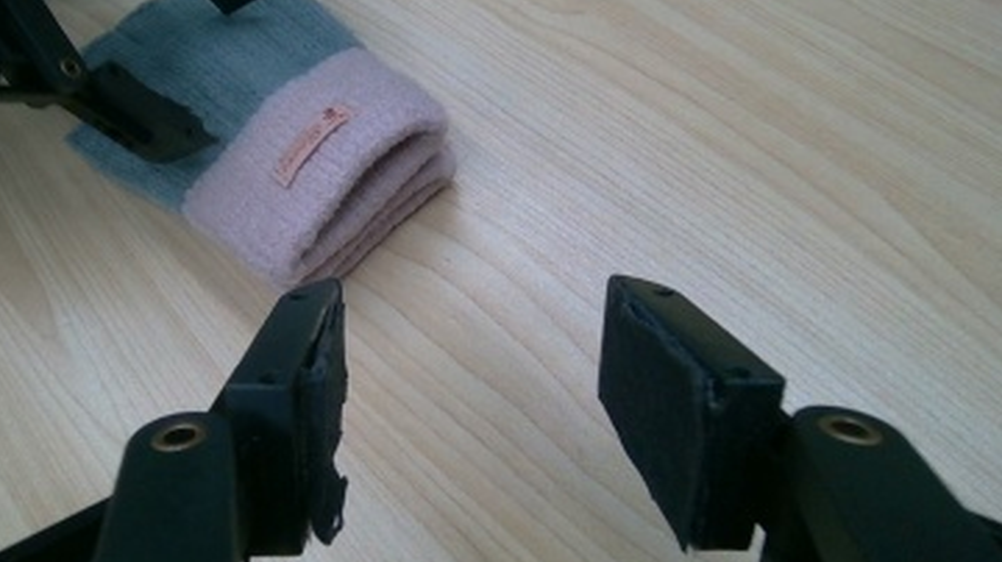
**Question:** What is the depth value of the folded pink cuff, in inches? Just the number.
**Answer:** 7.1

**Question:** How wide is the folded pink cuff, so I know how far to open the claw, in inches? Just the number.
**Answer:** 3.1

